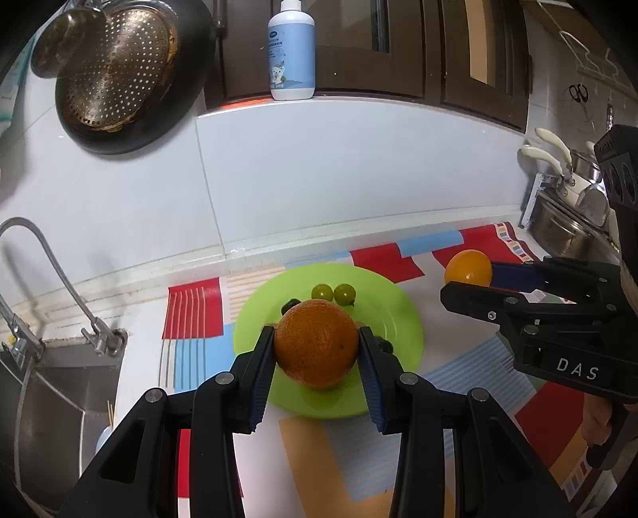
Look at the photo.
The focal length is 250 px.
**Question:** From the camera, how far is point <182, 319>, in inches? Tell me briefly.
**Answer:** I'd say 11.6 inches.

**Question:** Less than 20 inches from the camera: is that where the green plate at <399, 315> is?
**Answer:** yes

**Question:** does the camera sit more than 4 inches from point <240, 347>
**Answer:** yes

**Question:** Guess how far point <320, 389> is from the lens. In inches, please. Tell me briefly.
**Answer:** Roughly 8.7 inches from the viewpoint.

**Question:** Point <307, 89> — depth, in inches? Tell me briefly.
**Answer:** Depth: 9.7 inches.

